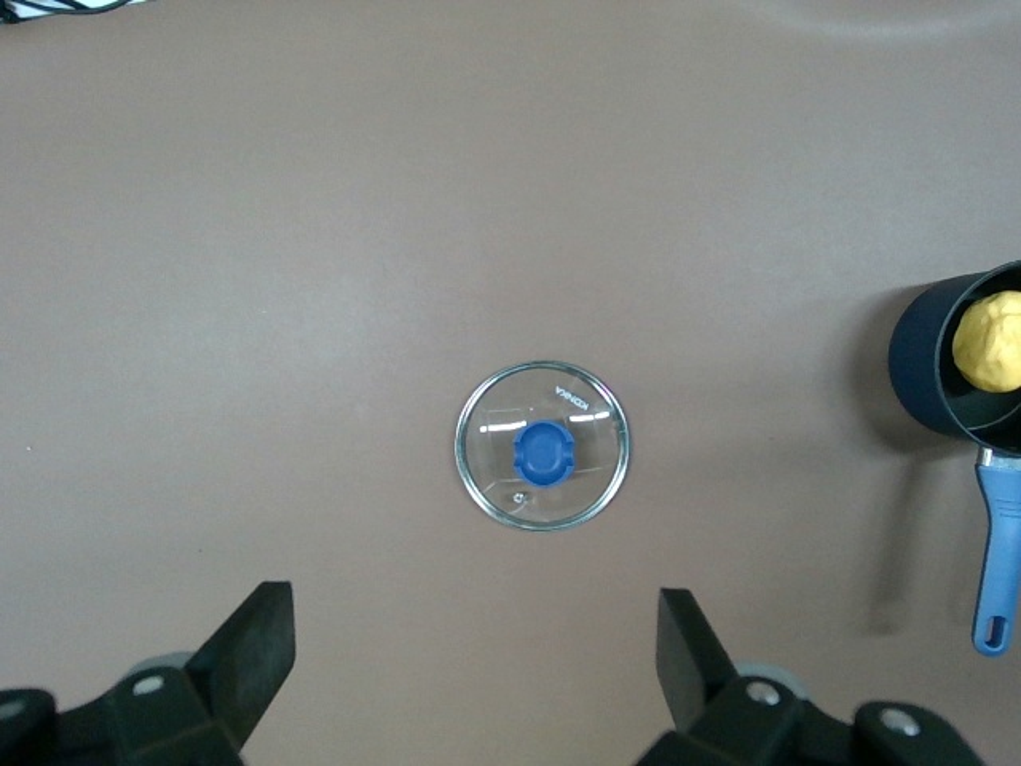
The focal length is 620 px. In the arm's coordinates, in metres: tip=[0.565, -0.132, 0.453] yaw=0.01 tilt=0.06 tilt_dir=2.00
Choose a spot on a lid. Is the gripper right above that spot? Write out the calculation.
Lid: at (543, 446)
Where the gripper would land: (517, 443)
Error right in the image ≈ 0.024 m
Error up in the image ≈ -0.003 m
Image right, in the arm's axes = (cos(yaw), sin(yaw)) = (cos(0.01), sin(0.01)) = (1.000, 0.010)
Image up, in the arm's axes = (-sin(yaw), cos(yaw)) = (-0.010, 1.000)
Move = error right × image right + error up × image up = 0.024 × (1.000, 0.010) + (-0.003) × (-0.010, 1.000) = (0.024, -0.003) m
Goal = tip + move = (0.565, -0.132) + (0.024, -0.003) = (0.589, -0.135) m
Distance to move = √(0.024² + (-0.003)²) = 0.024 m
Lined up (within 0.02 m)? 0.024 ≥ 0.02, so no
